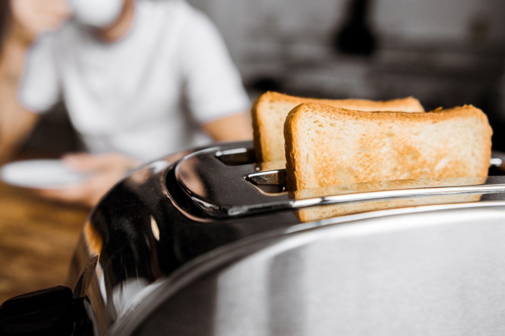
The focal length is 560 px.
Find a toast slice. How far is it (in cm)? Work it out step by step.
Pixel: (383, 146)
Edges: (285, 149), (490, 143)
Size in the image = sqrt((490 - 285)^2 + (149 - 143)^2) = 205 px
Physical size ≈ 10.2 cm
Distance from the camera = focal length * physical size / size in the image = 560 * 10.2 / 205 = 27.9 cm
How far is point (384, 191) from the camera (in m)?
0.25
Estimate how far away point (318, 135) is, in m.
0.28
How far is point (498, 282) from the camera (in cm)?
24.1
